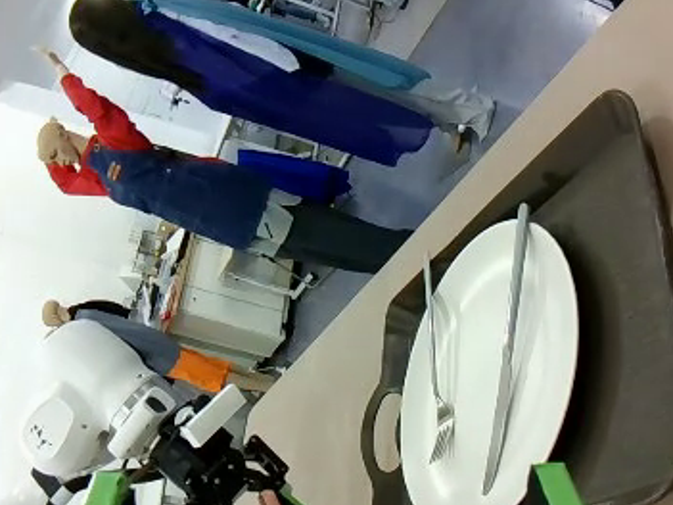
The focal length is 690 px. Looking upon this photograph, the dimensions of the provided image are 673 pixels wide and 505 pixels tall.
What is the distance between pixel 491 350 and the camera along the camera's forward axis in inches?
21.61

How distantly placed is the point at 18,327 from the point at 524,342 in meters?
5.717

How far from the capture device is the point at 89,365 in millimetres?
725

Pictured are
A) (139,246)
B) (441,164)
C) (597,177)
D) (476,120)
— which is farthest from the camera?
(139,246)

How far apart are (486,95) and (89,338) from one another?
7.647 ft

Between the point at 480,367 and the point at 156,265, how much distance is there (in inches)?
192.54

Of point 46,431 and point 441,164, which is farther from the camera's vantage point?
point 441,164

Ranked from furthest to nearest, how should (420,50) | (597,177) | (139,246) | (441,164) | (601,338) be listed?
1. (139,246)
2. (420,50)
3. (441,164)
4. (597,177)
5. (601,338)

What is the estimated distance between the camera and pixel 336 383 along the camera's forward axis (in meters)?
0.933

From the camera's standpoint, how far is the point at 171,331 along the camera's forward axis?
15.493 ft

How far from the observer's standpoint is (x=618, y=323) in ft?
1.414

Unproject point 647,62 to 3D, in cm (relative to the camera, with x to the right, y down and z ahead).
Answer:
(23.5, -14.8, 48.2)

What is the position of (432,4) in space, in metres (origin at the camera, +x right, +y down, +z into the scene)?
(0.533, -1.397, 3.740)

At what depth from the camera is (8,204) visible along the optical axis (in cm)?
545.8

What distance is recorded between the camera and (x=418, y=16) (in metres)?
3.880

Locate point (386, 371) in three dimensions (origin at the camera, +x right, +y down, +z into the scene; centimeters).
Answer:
(5.3, 12.7, 73.6)

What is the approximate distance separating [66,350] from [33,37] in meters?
4.757

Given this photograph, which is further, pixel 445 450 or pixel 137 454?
pixel 137 454

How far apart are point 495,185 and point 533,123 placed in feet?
0.236

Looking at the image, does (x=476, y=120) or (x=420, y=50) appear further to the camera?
(x=420, y=50)

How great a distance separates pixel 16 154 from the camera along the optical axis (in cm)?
495.6

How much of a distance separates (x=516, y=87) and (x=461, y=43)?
0.752 meters

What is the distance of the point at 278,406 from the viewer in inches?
46.60
